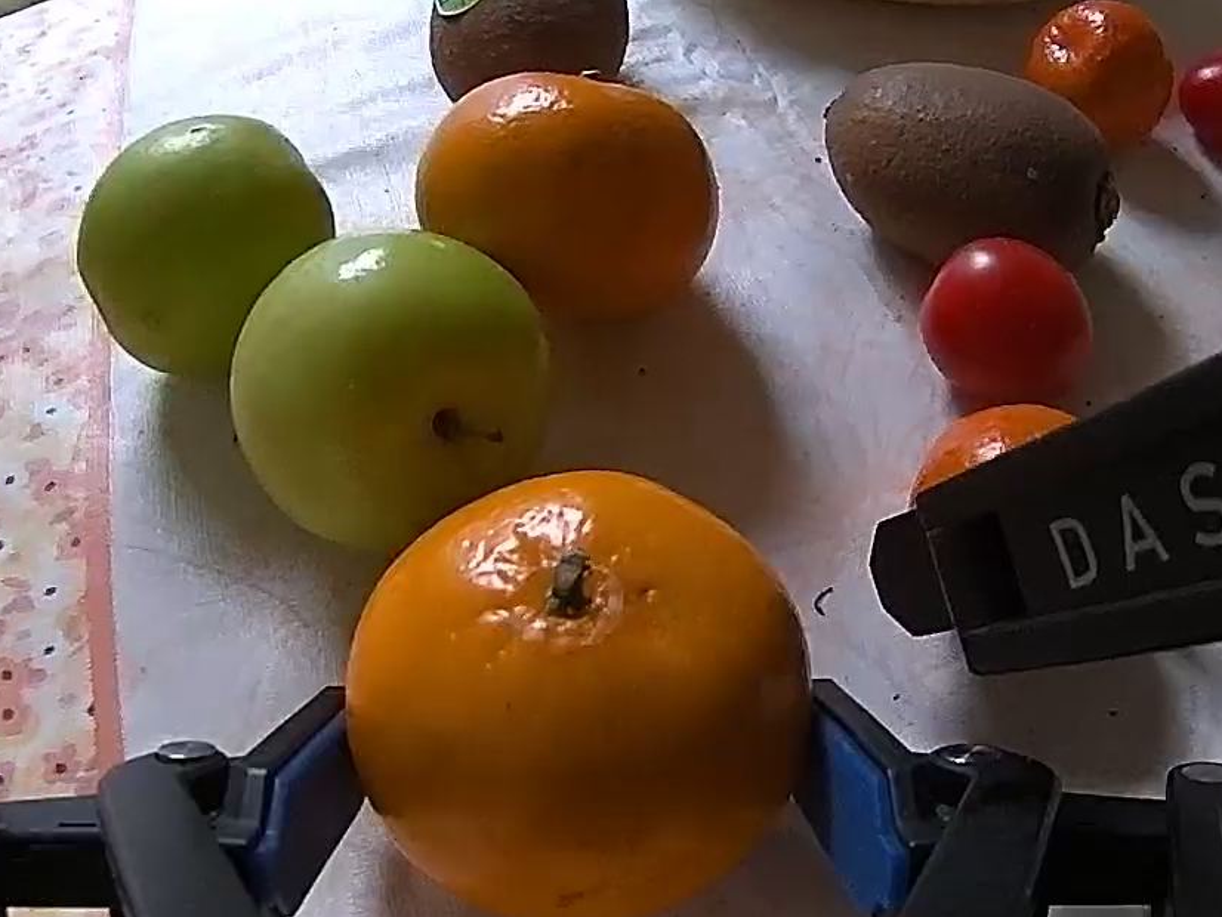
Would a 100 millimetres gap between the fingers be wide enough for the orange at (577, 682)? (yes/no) yes
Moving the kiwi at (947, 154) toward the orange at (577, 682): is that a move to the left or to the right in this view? left
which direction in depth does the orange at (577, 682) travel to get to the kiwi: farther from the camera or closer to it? farther
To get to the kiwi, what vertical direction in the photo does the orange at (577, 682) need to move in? up
